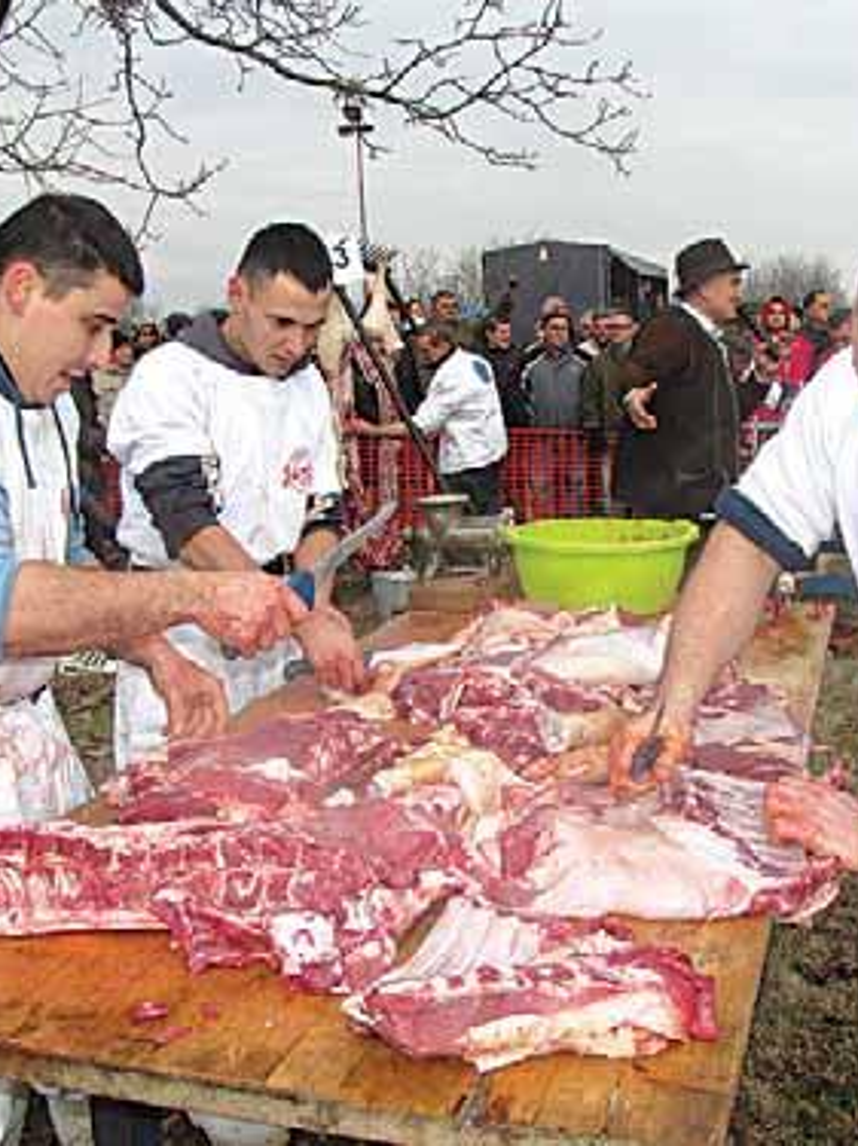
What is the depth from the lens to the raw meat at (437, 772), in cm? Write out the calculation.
Opposite edges: (375, 775), (502, 805)
Actual span across the line of sight: about 30.3 cm
Span in pixels = sqrt((502 - 375)^2 + (805 - 775)^2) = 130 px
Focal length: about 1260 px
Distance = focal length * actual span / span in pixels = 1260 * 30.3 / 130 = 293.7 cm
